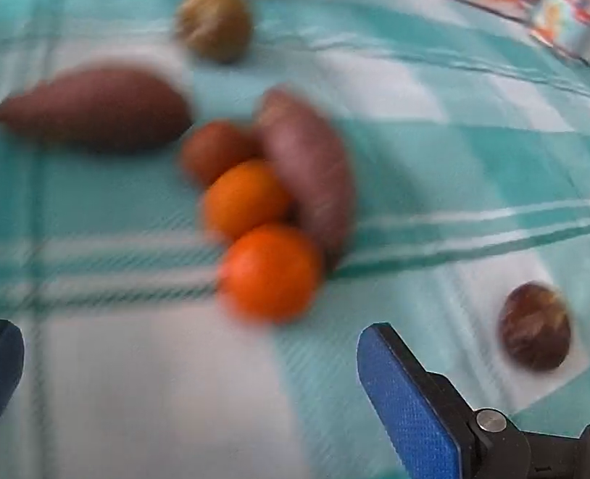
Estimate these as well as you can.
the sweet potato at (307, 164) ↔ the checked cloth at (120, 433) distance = 11.3cm.
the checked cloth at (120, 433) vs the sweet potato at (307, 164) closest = The checked cloth.
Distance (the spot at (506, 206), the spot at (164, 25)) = 23.7cm.
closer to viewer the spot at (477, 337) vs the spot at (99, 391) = The spot at (99, 391).
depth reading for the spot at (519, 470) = 6.6cm.
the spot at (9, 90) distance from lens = 18.2cm.
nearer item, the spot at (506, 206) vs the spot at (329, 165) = The spot at (329, 165).
